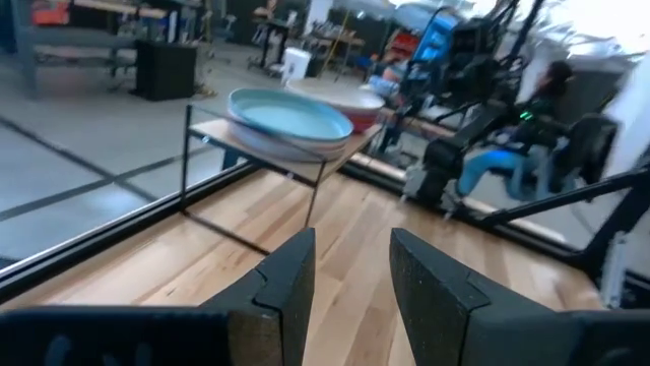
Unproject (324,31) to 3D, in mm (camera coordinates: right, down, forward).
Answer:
(-35, -1984, 4200)

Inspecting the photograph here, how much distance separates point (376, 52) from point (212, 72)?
7.071 feet

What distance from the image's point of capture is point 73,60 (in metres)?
3.323

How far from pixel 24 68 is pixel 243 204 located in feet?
11.404

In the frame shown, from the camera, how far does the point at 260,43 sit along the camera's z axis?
4.806 m

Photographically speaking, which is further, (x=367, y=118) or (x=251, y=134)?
(x=367, y=118)

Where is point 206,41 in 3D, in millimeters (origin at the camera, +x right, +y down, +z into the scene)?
(-1713, -2056, 4646)

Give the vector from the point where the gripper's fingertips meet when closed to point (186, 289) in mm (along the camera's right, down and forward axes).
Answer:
(-178, 104, 281)

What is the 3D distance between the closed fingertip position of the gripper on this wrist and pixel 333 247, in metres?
0.444

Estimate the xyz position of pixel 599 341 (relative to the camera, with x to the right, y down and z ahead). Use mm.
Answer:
(31, 17, 36)

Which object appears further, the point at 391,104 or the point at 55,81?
the point at 55,81

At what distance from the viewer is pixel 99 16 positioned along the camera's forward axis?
3318 millimetres

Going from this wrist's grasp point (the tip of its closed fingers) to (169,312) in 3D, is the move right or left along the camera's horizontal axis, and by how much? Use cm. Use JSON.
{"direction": "left", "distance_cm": 2.7}

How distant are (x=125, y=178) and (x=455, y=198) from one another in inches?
81.31

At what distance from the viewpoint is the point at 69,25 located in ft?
10.341

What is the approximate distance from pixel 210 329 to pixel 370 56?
169.29 inches

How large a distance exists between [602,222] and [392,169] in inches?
19.50

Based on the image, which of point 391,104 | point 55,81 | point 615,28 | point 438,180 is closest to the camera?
point 438,180

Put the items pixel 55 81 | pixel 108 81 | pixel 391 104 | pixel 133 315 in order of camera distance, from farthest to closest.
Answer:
pixel 108 81, pixel 55 81, pixel 391 104, pixel 133 315

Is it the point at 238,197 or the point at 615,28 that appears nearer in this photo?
the point at 238,197

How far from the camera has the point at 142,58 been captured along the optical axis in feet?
10.974

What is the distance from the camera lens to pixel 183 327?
0.115 feet

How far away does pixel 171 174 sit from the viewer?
7.499 ft

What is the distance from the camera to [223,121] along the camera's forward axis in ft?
1.628

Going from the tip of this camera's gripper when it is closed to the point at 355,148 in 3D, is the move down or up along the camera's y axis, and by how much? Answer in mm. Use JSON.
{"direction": "up", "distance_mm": 82}

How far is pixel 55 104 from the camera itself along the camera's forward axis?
108.98 inches

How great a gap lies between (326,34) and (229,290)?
14.991ft
